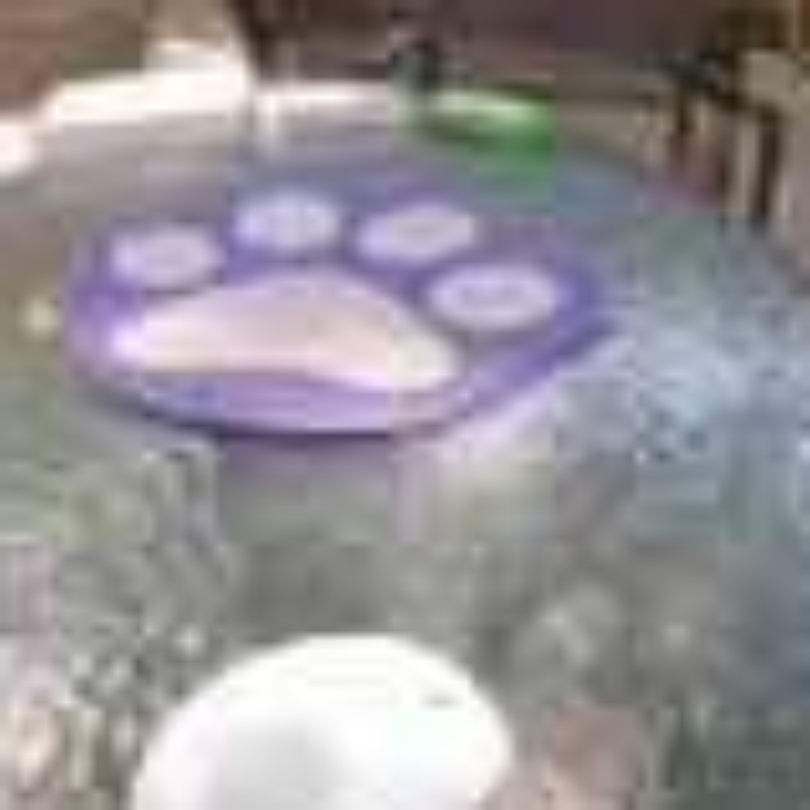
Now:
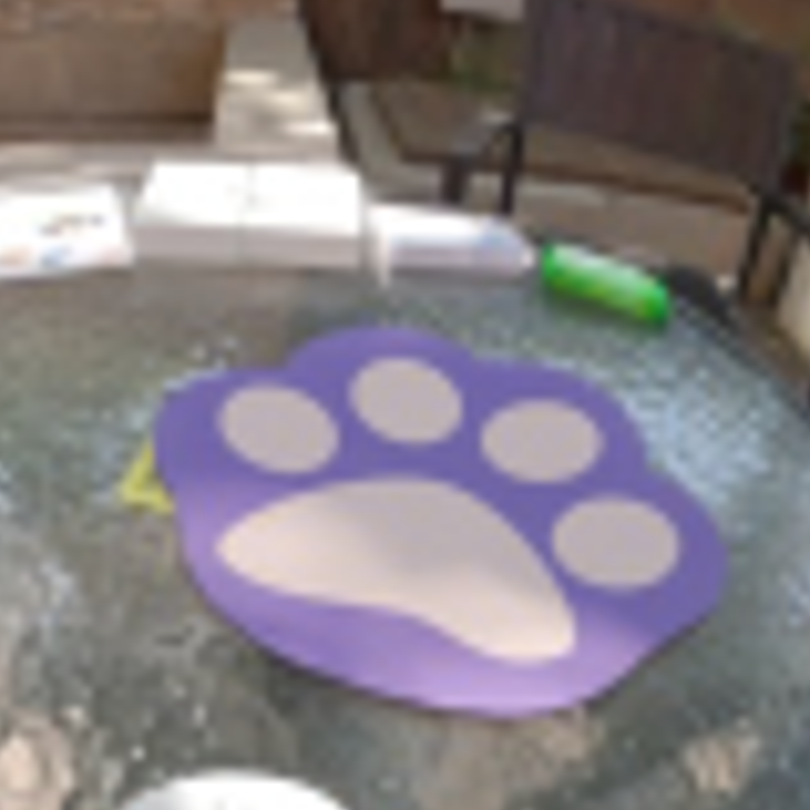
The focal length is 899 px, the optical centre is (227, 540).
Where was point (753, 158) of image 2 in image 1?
[665, 40]
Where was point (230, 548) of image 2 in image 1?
[118, 345]
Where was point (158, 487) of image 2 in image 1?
[56, 314]
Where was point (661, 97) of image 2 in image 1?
out of view
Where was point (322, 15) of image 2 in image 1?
out of view
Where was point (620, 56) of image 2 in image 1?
out of view
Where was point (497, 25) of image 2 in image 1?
out of view
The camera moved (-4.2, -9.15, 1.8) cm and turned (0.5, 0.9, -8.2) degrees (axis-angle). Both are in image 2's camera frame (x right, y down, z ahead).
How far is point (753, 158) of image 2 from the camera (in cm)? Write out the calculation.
Match in image 1: (665, 40)
Lens distortion: too large to triangulate
Depth by eye ≈ 121.9 cm
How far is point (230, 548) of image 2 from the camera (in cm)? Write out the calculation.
Match in image 1: (118, 345)
Lens distortion: small
With the camera's turn undone = (118, 345) rotated by (-0.5, -0.9, 8.2) degrees = (132, 338)
Parallax in y = 338 - 548 = -210 px
Pixels from centre = 338 - 540 = -202 px
Depth = (focal length · move down - pixels from centre · move ahead) / parallax = (899 · (-9.15) - (-202) · 1.8) / (-210) = (-8225.85 - (-363.6)) / (-210) = -7862.25 / (-210) = 37.4 cm
